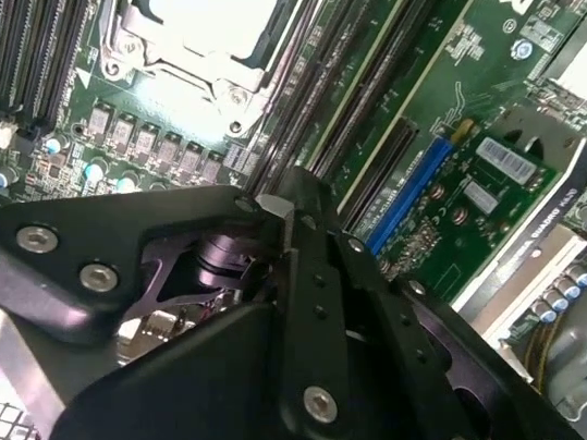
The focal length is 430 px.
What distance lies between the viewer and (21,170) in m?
0.194

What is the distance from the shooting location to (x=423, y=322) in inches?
4.51

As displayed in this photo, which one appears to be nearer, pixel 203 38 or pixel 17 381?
pixel 17 381

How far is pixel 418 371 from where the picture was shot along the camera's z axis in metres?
0.081

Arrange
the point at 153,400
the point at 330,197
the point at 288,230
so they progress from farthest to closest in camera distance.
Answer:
1. the point at 330,197
2. the point at 288,230
3. the point at 153,400

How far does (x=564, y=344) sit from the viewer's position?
0.243m

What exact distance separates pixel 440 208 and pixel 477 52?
2.65 inches

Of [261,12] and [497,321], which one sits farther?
[497,321]

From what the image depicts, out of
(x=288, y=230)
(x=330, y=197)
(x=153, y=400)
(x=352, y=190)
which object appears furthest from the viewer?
(x=352, y=190)

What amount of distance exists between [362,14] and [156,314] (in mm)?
168

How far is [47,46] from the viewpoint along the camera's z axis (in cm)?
16.8

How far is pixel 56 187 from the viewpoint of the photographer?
0.198m

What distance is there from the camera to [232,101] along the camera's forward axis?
18.1cm

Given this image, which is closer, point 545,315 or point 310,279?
point 310,279

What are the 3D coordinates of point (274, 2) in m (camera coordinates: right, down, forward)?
(-0.007, -0.082, 0.162)

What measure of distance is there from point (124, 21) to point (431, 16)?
117mm

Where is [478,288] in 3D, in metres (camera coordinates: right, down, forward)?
(0.064, 0.023, 0.151)

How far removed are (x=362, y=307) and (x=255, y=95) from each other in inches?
4.39

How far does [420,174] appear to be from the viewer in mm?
198

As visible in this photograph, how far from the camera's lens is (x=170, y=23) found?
163 mm

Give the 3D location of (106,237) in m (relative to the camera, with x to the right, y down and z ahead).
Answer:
(-0.034, 0.003, 0.078)

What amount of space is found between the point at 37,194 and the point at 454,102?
19.7 cm

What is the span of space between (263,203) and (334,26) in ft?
0.277
